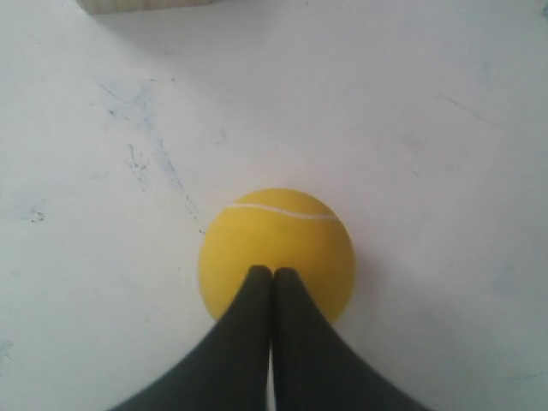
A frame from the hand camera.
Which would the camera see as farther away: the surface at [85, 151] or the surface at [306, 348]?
The surface at [85, 151]
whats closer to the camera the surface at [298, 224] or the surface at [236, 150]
The surface at [298, 224]
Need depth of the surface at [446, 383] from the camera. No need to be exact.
~189 mm
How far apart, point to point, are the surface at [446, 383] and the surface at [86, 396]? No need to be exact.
~157 mm
